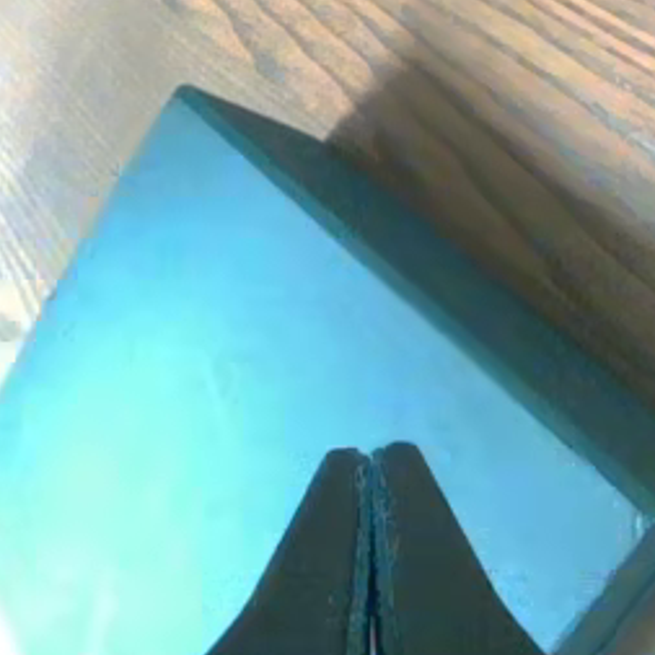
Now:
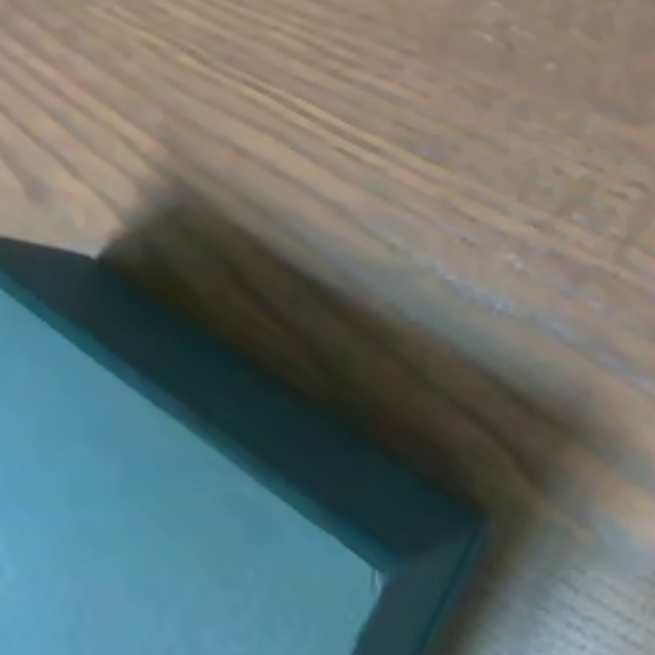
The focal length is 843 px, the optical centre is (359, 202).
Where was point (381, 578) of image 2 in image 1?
[644, 520]
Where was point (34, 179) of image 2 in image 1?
[267, 55]
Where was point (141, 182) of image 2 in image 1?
[377, 65]
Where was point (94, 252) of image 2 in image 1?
[321, 133]
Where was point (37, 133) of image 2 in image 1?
[274, 7]
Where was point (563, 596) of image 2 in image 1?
out of view
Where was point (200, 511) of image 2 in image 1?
[436, 410]
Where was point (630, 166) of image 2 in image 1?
out of view
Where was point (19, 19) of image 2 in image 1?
out of view
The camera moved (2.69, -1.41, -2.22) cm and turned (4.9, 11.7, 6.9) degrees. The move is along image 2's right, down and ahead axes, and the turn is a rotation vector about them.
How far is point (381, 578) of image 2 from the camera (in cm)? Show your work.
Match in image 1: (644, 520)
Lens distortion: small
Without the rotation = (644, 520) rotated by (-4.9, -11.7, -6.9) degrees = (508, 560)
Disparity in x = 508 − 381 = 127 px
Pixels from centre = 508 − 359 = 149 px
Depth = (focal length × move right − pixels from centre × move ahead) / disparity = (843 × 2.69 − 149 × (-2.22)) / 127 = (2267.67 − (-330.78)) / 127 = 2598.45 / 127 = 20.5 cm
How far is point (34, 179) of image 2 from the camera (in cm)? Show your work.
Match in image 1: (267, 55)
Lens distortion: small
Without the rotation = (267, 55) rotated by (-4.9, -11.7, -6.9) degrees = (75, 146)
Disparity in x = 75 − 34 = 41 px
Pixels from centre = 75 − 359 = -284 px
Depth = (focal length × move right − pixels from centre × move ahead) / disparity = (843 × 2.69 − (-284) × (-2.22)) / 41 = (2267.67 − 630.48) / 41 = 1637.19 / 41 = 39.9 cm
